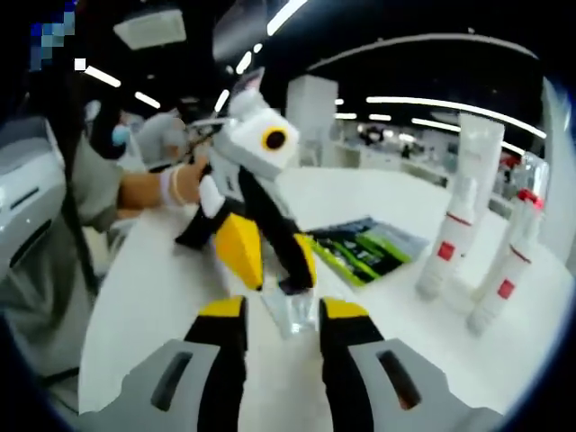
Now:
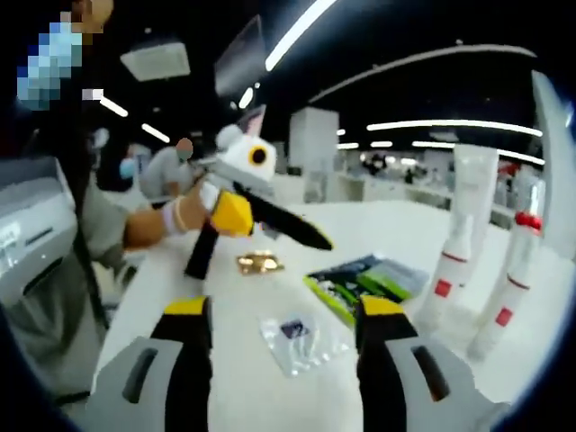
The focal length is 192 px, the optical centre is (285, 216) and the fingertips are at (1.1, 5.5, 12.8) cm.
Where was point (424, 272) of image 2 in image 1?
[422, 238]
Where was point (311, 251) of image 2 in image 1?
[308, 210]
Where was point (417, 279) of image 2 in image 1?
[415, 244]
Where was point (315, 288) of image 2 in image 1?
[313, 245]
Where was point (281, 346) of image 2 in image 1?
[278, 303]
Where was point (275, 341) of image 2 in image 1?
[273, 298]
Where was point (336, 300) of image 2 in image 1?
[335, 257]
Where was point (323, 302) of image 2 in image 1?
[322, 259]
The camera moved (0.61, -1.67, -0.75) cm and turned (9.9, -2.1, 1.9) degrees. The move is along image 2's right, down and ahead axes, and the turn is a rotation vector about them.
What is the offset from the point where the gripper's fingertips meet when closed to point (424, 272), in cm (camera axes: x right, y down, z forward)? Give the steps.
Match in image 1: (422, 238)
Lens distortion: too large to triangulate
Depth ≈ 23.2 cm
Right of the camera ≈ 21.6 cm
Down from the camera ≈ 8.8 cm
From the fingertips = (right, down, depth) - fingertips = (21.6, 8.8, 23.2) - (1.1, 5.5, 12.8) = (20.5, 3.3, 10.4) cm
Between the fingers? no
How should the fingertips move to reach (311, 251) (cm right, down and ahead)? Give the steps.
Match in image 1: (308, 210)
Lens distortion: small
With the camera's turn undone = (308, 210) rotated by (-9.9, 2.1, -1.9) degrees = (316, 243)
Parallax in y = 243 - 251 = -8 px, too small to triangulate
Depth ≈ 32.4 cm
Right of the camera ≈ 4.5 cm
Down from the camera ≈ 6.1 cm
From the fingertips = (right, down, depth) - fingertips = (4.5, 6.1, 32.4) - (1.1, 5.5, 12.8) = (3.4, 0.6, 19.6) cm
Between the fingers? no
